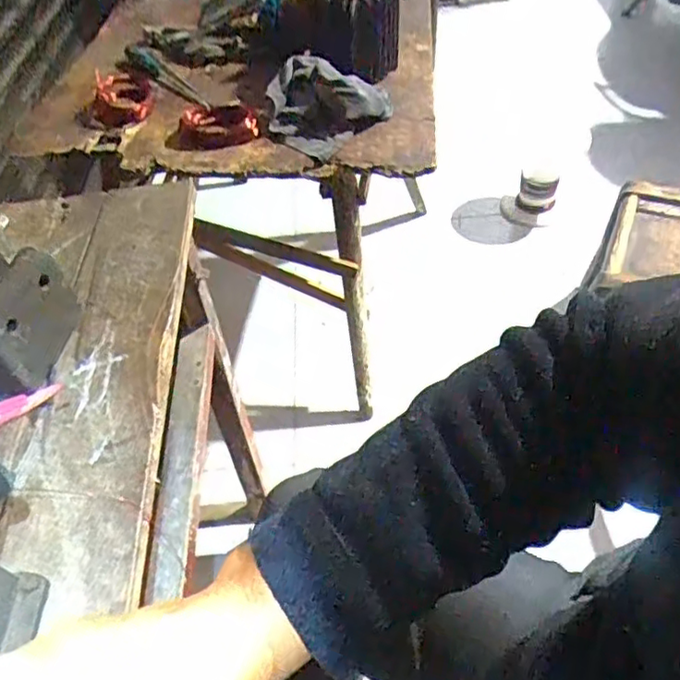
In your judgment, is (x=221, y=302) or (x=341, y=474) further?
(x=221, y=302)

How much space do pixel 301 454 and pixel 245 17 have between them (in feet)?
3.00

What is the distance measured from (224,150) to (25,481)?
0.70 meters

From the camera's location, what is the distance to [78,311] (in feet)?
1.83

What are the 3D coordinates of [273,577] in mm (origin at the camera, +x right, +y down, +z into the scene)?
(-31, 111, 295)

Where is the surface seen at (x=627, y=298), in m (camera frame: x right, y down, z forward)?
(0.140, -0.020, 0.306)

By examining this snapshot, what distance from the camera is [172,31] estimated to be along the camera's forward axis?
131.4 centimetres

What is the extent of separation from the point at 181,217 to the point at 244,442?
0.41 meters

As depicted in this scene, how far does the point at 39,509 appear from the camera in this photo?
1.465 ft

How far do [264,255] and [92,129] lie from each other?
37.5cm

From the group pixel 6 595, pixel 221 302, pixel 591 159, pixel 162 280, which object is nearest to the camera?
pixel 6 595

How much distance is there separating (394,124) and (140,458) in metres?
0.71

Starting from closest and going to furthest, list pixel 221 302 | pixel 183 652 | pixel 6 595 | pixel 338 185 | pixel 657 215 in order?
pixel 183 652 → pixel 6 595 → pixel 338 185 → pixel 657 215 → pixel 221 302

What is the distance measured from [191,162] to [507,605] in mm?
842

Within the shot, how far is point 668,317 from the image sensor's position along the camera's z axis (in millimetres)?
287

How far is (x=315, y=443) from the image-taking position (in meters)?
1.37

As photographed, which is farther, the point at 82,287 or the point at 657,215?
the point at 657,215

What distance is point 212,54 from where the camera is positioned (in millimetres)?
1271

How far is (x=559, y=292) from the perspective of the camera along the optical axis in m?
2.10

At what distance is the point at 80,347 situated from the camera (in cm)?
55.1

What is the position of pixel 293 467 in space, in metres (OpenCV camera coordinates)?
(-0.100, 0.273, 1.349)

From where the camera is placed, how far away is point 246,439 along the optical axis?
936 millimetres
